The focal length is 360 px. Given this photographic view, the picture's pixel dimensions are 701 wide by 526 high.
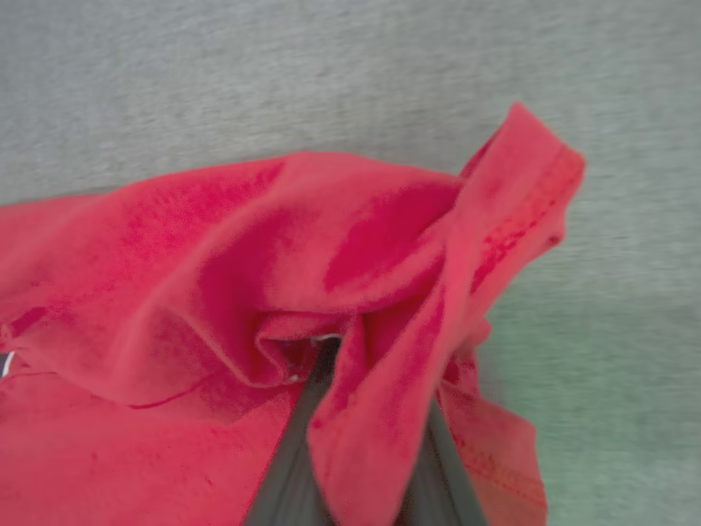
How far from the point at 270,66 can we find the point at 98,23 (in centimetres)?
9.6

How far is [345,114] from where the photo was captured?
0.459 feet

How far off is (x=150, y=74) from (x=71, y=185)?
61mm

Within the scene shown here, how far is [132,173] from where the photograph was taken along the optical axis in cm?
15.6

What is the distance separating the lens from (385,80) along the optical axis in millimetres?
138

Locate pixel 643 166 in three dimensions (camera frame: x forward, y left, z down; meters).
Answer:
(0.119, -0.100, -0.033)

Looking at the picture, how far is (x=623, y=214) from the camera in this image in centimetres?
11.9

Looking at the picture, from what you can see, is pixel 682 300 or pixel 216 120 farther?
pixel 216 120

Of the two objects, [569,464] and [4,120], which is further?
[4,120]

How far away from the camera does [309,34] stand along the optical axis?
14.6 centimetres

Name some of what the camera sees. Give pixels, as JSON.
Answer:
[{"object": "garment", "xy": [182, 242]}]

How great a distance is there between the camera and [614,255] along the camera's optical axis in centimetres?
11.8

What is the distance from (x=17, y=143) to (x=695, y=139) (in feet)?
0.93

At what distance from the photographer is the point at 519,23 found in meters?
0.13

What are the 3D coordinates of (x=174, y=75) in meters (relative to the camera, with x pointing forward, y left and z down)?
(0.156, 0.076, -0.081)

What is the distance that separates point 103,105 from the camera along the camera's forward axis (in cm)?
16.2

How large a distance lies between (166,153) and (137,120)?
0.02 metres
